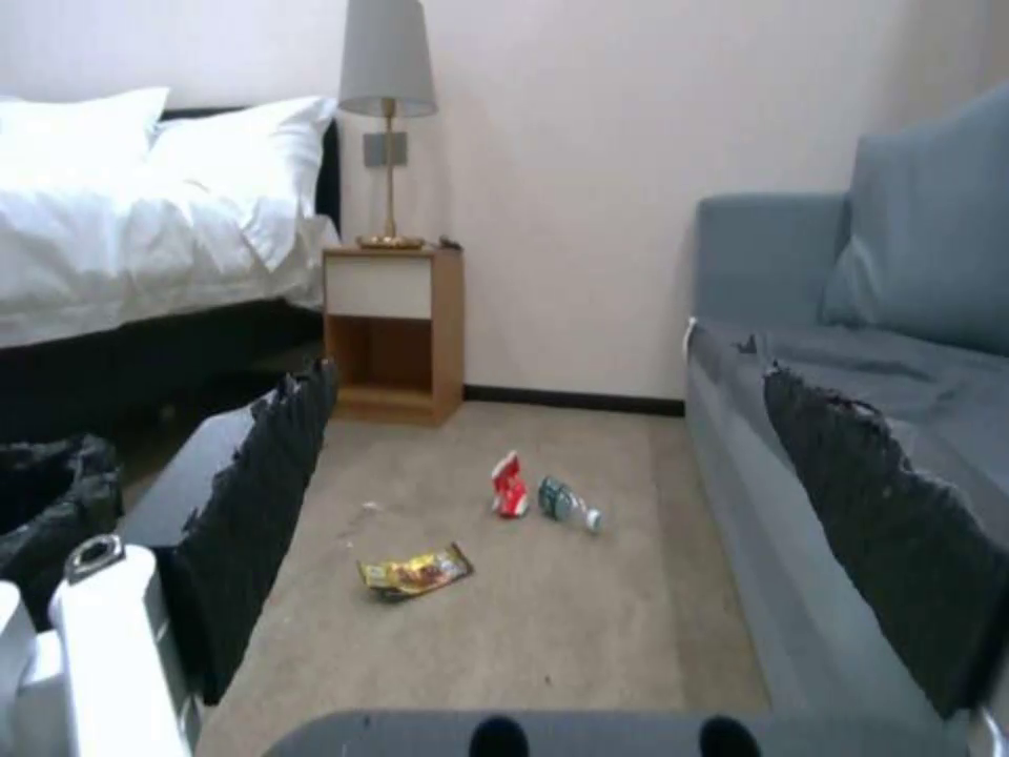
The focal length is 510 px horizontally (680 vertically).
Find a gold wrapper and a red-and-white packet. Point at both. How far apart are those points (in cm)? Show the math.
Gold wrapper: at (414, 572), depth ≈ 95.1 cm
Red-and-white packet: at (511, 487), depth ≈ 122.6 cm
Difference across the image ≈ 19.8 cm
Depth difference = 122.6 − 95.1 = 27.5 cm
Distance = √(difference across the image² + depth difference²) = √(19.8² + 27.5²) = 33.9 cm
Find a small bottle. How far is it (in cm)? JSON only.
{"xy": [570, 503], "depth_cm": 114.6}
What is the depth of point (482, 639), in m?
0.82
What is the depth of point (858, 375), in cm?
81.3
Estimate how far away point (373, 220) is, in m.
2.00
